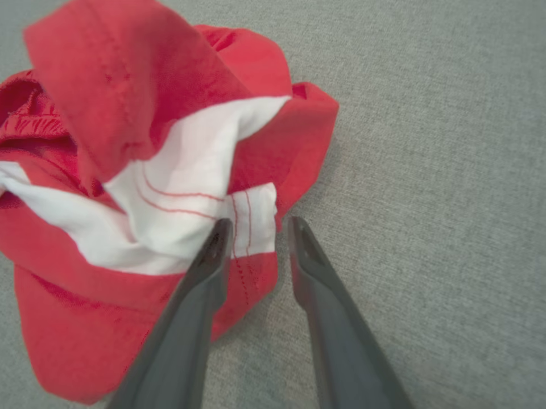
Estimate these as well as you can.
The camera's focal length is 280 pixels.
the point at <495, 167> camera depth	5.5 inches
the point at <219, 377> z-depth	4.8 inches
the point at <419, 158> camera range	5.7 inches
